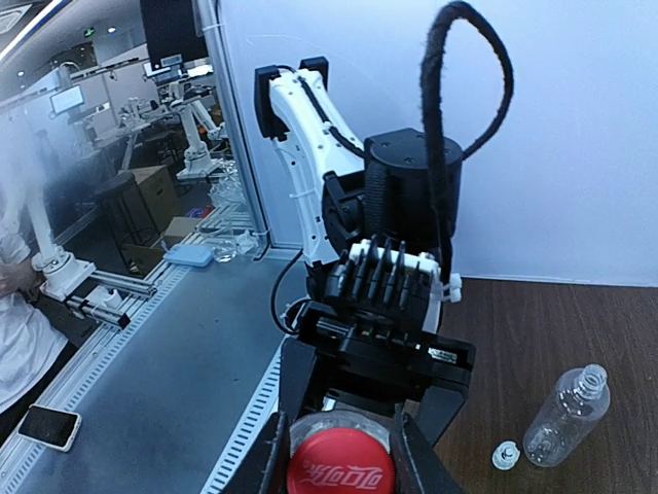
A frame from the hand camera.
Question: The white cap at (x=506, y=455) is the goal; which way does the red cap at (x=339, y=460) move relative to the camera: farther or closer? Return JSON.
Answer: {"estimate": "farther"}

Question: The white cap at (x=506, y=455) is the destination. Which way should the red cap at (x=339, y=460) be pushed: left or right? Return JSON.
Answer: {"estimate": "right"}

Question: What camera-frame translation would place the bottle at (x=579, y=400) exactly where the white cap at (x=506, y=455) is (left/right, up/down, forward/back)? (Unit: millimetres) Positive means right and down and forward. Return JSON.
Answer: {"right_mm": -31, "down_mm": 105, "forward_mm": 78}

